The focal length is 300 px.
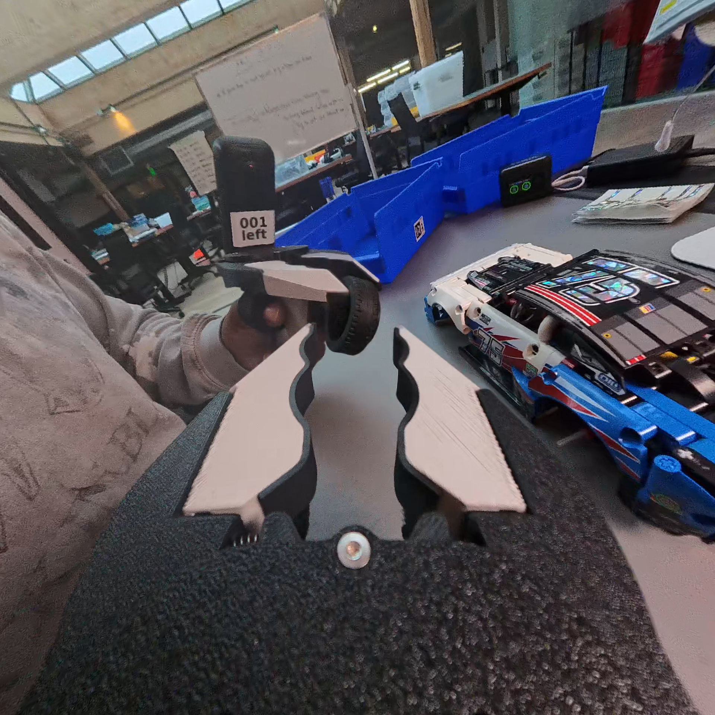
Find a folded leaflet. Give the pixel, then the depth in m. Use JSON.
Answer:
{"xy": [638, 203], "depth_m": 0.346}

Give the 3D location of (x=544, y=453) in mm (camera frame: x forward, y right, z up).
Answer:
(74, 46, -24)

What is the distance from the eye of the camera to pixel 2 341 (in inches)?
7.33

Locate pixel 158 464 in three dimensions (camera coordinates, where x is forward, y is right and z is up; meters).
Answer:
(0.071, -0.047, -0.025)

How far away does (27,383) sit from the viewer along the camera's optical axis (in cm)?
18.7

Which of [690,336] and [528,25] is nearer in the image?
[690,336]

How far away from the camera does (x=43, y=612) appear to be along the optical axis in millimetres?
156

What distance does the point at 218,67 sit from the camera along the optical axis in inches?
72.13

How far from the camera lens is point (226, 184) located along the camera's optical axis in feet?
0.764

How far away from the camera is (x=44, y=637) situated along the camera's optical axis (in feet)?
0.507

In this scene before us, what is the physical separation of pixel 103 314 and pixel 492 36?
269.83 inches

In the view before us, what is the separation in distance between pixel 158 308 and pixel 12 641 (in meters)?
4.282

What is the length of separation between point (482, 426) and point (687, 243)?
1.184 feet

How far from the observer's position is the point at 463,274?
0.978ft

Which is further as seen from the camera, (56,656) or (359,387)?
(359,387)

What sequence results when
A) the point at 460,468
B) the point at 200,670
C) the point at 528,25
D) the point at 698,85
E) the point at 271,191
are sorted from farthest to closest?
1. the point at 528,25
2. the point at 698,85
3. the point at 271,191
4. the point at 460,468
5. the point at 200,670

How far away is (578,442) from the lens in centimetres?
18.3

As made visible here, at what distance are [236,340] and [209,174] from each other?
2.346 metres
